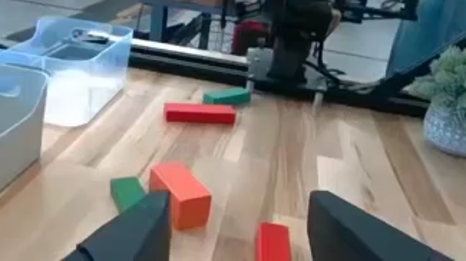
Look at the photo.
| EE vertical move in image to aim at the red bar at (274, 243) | Down. |
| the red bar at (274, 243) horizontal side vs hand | Right. |
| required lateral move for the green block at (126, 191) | Left. |
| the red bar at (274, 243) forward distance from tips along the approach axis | 21.0 cm. |
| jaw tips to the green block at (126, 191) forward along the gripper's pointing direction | 26.8 cm. |
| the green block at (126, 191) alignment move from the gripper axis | 8.0 cm left and 13.2 cm down. |
